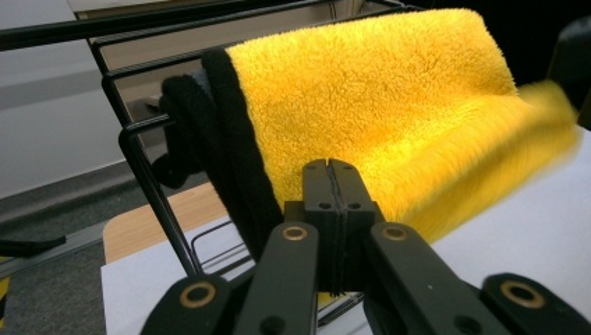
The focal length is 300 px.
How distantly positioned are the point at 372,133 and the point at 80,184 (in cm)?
150.4

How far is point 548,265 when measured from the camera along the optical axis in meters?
0.346

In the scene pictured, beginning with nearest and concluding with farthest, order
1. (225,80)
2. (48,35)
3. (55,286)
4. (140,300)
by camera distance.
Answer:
(225,80)
(140,300)
(48,35)
(55,286)

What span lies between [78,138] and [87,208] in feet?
0.978

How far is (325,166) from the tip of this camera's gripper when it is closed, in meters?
0.014

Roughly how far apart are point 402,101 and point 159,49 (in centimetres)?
129.9

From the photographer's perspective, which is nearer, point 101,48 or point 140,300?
point 140,300

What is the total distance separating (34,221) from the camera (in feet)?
3.971

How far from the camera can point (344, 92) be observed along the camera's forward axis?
0.106 meters

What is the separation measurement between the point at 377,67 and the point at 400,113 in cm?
2.2

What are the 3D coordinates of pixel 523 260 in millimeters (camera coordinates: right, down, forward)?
(269, 110, 351)

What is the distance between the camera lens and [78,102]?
1.107m

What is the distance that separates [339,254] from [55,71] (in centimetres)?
130.4

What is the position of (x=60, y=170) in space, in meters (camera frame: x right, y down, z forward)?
(-0.945, 0.017, 1.210)

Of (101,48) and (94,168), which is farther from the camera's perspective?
(94,168)

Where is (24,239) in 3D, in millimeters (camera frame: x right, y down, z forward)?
(-1036, 279, 1150)

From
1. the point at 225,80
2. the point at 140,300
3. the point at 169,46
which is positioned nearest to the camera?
the point at 225,80

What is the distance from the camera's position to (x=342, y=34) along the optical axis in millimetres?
109

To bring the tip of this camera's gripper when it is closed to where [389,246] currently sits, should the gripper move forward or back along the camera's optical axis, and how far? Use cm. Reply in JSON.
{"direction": "back", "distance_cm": 5.0}

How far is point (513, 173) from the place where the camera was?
0.442 feet

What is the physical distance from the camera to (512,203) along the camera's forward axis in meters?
0.419

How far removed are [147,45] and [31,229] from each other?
85.7 cm

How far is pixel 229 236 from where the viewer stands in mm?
380

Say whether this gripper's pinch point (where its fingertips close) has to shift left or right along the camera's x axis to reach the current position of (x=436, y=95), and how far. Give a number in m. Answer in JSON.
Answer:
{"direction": "right", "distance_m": 0.050}

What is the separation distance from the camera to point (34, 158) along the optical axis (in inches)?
44.58

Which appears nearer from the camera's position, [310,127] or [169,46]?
[310,127]

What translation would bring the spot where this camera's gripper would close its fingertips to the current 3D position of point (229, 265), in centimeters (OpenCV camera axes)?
(-8.6, 10.8, 23.6)
